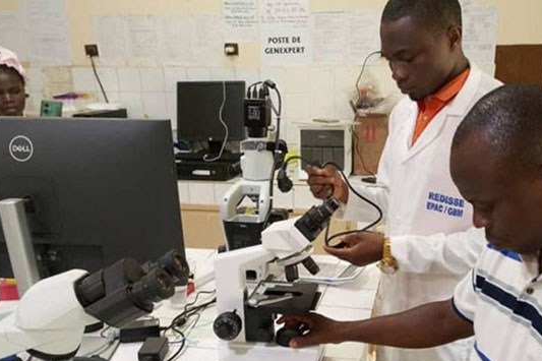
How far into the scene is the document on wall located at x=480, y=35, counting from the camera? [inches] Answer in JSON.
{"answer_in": 119.3}
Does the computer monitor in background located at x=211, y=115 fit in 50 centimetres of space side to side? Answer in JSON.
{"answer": true}
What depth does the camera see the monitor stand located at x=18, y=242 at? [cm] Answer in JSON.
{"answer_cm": 141.4}
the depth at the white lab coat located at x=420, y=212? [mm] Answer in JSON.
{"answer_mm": 1644}
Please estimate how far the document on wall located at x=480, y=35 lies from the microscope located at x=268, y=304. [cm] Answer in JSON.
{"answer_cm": 210.2}
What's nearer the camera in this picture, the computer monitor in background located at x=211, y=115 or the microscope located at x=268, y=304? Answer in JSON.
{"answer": "microscope"}
